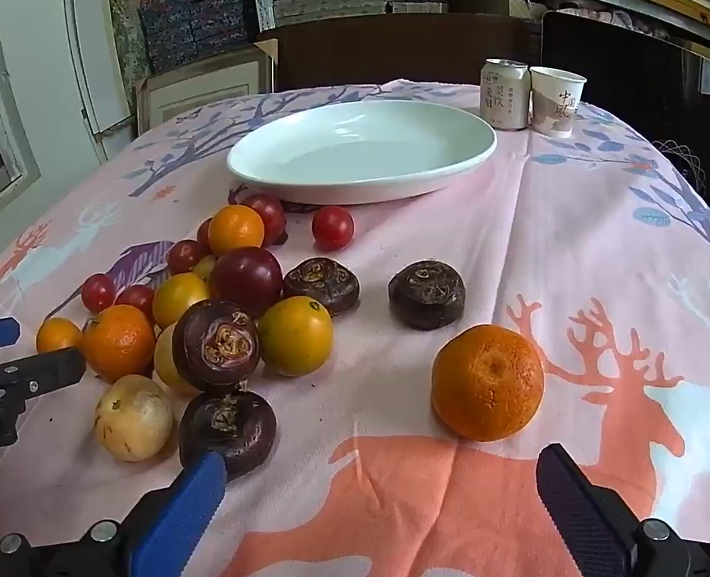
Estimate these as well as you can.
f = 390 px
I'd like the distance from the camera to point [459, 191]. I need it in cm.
31.2

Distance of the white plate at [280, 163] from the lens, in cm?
38.5

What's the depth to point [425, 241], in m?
0.261

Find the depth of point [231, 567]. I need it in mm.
112

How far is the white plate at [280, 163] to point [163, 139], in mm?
352

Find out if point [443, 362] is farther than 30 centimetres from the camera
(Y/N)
N.

